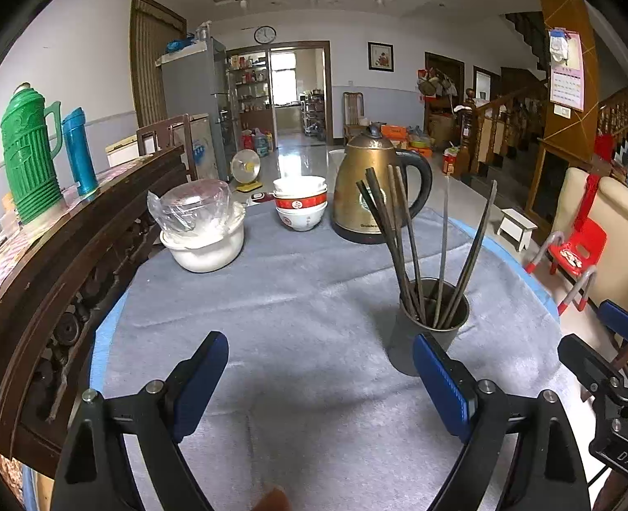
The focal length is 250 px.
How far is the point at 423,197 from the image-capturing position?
51.0 cm

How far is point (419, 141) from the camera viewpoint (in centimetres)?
372.9

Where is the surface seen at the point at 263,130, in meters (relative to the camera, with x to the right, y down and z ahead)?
(-0.878, -2.181, 3.957)

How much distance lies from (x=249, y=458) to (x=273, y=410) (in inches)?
2.65

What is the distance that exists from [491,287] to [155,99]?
9.908 feet

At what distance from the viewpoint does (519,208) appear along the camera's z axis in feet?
5.866

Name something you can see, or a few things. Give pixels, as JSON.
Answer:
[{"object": "nearby chopstick holder", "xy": [432, 325]}]

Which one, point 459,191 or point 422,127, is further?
point 422,127

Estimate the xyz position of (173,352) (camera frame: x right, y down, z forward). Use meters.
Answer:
(-0.210, 0.141, 0.314)

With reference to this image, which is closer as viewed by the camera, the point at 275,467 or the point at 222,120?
the point at 275,467

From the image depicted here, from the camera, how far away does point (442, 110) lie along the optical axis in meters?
3.962

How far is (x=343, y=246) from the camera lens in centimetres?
51.5

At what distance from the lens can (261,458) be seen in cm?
20.0

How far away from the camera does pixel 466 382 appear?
6.6 centimetres

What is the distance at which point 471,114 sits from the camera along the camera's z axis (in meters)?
2.213

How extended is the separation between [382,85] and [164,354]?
489.9 centimetres

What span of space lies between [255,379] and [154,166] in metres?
0.645

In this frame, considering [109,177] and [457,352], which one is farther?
[109,177]
